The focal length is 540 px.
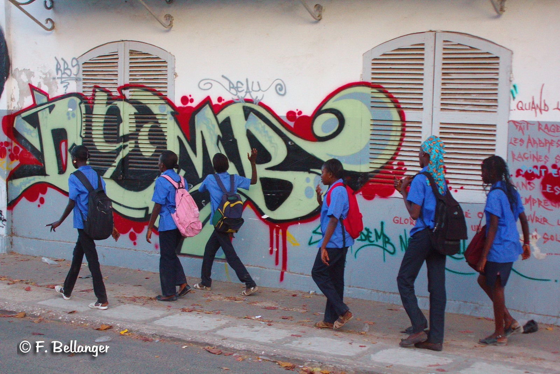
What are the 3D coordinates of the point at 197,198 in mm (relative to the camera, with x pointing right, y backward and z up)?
(-1215, -8023, -175)

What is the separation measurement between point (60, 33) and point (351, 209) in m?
6.27

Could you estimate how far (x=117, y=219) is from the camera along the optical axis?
8656mm

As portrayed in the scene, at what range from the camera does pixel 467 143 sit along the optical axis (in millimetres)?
6406

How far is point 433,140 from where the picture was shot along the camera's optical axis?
16.7ft

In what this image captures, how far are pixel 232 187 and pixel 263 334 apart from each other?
83.2 inches

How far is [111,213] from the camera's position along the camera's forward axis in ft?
20.1

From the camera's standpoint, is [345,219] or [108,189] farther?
[108,189]

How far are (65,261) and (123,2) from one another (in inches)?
168

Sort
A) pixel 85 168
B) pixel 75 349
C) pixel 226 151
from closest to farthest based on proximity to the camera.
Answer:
pixel 75 349, pixel 85 168, pixel 226 151

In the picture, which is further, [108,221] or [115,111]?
[115,111]

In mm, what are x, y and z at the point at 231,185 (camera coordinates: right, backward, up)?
(-618, -6992, 22)

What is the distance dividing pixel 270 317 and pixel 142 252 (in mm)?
2988

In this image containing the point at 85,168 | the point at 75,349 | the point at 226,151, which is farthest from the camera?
the point at 226,151

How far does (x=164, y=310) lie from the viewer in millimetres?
6367

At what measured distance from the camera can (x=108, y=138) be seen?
28.6 ft

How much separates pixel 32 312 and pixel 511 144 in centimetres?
579

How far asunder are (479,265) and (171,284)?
3.62 metres

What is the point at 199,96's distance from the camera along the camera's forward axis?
7945mm

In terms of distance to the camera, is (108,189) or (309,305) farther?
(108,189)

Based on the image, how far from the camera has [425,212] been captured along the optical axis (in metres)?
5.07

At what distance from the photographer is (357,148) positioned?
22.8ft

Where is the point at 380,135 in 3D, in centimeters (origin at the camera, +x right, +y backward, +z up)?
(126, -684, 65)
